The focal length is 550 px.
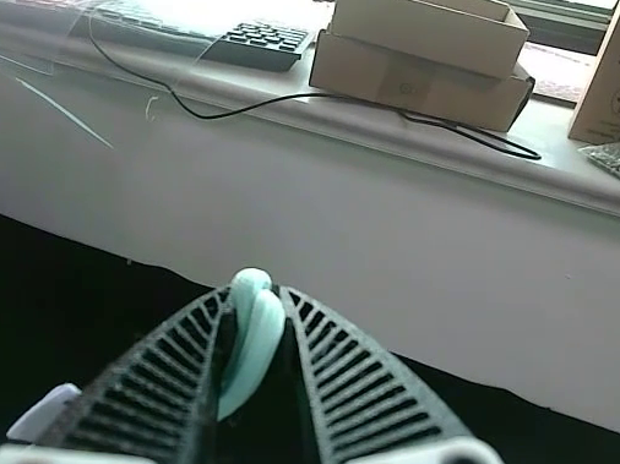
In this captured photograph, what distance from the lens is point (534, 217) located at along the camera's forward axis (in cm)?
50.6

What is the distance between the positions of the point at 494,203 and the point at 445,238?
57 millimetres

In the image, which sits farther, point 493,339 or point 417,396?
point 493,339

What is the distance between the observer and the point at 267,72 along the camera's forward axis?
1.840ft

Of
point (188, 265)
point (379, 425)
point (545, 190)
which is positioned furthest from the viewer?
point (188, 265)

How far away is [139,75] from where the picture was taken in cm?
55.2

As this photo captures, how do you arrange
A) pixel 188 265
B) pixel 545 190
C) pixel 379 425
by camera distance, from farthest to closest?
1. pixel 188 265
2. pixel 545 190
3. pixel 379 425

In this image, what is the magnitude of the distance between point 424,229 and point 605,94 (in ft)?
0.673

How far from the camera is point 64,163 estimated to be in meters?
0.652

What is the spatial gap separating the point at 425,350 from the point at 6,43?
562mm

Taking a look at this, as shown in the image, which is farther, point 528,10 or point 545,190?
point 528,10

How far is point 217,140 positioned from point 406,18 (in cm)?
21.8

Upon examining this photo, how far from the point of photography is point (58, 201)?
2.262 ft

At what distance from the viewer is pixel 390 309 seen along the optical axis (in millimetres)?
604

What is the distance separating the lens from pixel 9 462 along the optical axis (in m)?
0.074

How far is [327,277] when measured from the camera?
610 millimetres

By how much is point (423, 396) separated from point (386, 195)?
449 millimetres

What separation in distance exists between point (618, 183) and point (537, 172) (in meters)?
0.064

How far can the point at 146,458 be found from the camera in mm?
83

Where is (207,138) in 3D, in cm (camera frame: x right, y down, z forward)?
(-10.6, -9.6, 56.5)

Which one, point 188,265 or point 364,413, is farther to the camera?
point 188,265

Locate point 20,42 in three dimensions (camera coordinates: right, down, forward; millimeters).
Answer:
(-310, -203, 576)

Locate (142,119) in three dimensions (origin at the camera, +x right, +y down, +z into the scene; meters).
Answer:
(-0.178, -0.120, 0.579)
